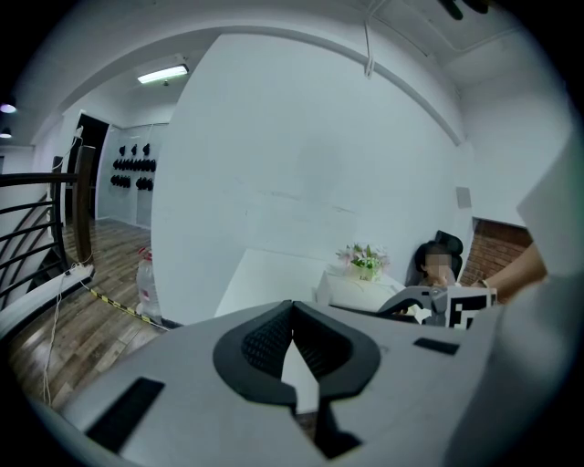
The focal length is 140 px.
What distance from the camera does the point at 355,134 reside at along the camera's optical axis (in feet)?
2.02

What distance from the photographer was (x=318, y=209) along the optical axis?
0.68m

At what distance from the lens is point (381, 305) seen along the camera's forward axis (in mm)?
285

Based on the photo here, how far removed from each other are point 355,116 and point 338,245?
747mm

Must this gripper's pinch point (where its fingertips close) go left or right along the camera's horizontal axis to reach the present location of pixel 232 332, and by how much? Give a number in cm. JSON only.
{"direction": "left", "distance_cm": 3.8}

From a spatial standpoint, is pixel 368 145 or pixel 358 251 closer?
pixel 358 251

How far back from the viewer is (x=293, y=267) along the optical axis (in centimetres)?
56.9

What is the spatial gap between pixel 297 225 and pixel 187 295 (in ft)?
2.56

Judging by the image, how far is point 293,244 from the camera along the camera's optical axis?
2.292 feet

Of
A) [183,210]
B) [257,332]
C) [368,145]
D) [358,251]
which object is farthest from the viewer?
[368,145]

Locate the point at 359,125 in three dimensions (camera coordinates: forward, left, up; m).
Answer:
(0.606, -0.375, 0.611)

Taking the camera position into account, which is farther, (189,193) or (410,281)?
(410,281)

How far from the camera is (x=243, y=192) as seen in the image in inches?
24.11

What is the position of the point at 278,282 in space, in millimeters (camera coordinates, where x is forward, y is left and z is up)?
(438, 47, -158)

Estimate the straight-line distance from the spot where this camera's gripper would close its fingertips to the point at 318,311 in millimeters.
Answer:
25

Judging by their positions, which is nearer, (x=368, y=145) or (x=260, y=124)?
(x=260, y=124)

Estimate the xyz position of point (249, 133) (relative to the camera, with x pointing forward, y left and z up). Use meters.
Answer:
(0.554, 0.206, 0.481)

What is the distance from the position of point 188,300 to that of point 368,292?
3.126 feet

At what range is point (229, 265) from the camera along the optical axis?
674 millimetres

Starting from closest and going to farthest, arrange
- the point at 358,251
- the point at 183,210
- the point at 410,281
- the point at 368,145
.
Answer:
the point at 358,251, the point at 183,210, the point at 368,145, the point at 410,281

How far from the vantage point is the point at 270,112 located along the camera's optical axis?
21.32 inches

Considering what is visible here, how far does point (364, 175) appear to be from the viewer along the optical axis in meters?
0.67

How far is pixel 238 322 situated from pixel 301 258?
2.102ft

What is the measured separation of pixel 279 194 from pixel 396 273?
979mm

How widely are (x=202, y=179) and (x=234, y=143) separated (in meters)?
0.23

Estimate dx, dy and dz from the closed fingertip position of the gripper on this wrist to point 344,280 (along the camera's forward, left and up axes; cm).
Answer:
(26.7, -14.2, -8.1)

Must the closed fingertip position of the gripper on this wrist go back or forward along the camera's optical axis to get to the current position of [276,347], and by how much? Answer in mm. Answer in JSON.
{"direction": "back", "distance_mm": 34}
